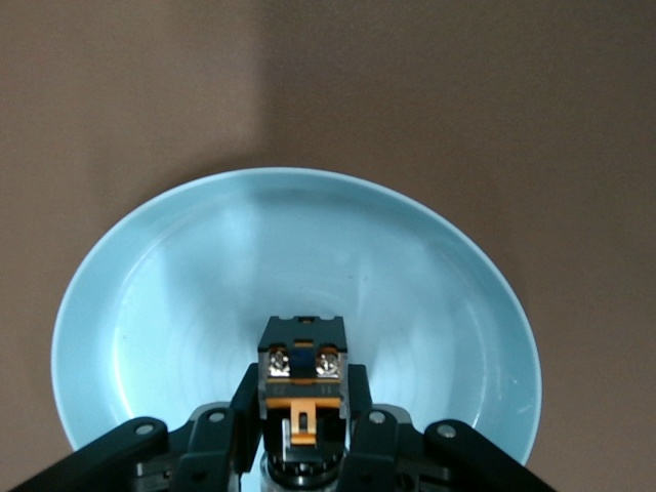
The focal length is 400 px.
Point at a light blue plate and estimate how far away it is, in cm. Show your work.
Location: (169, 302)
Opposite edges: (62, 304), (526, 319)
Span in pixels = √((526 - 62)² + (319 - 304)²) = 464 px
True span ≈ 16.7 cm
Depth = focal length × true span / span in pixels = 400 × 16.7 / 464 = 14.4 cm
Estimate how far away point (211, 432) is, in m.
0.110
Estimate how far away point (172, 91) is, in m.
0.139
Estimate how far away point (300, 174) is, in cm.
13.0
